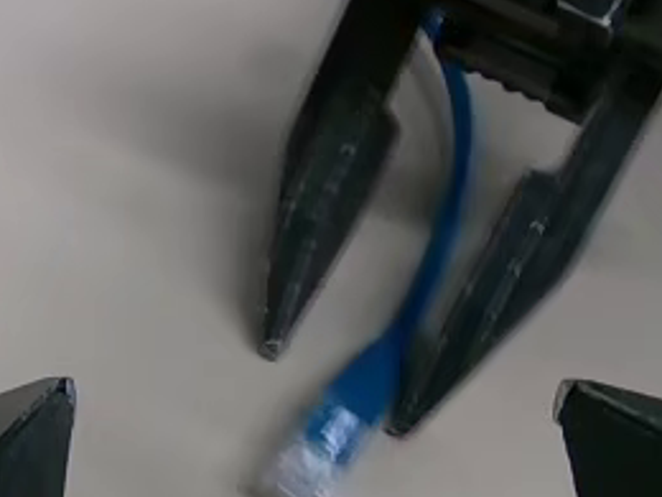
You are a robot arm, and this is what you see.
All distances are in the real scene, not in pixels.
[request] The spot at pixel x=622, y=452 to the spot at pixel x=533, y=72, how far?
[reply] Roughly 0.108 metres.
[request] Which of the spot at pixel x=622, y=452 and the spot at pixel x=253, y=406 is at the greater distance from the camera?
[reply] The spot at pixel x=253, y=406.
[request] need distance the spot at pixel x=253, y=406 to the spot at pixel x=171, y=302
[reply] Roughly 0.027 metres.
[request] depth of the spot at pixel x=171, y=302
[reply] Roughly 0.185 metres.
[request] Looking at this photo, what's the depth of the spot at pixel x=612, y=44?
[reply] Roughly 0.172 metres.
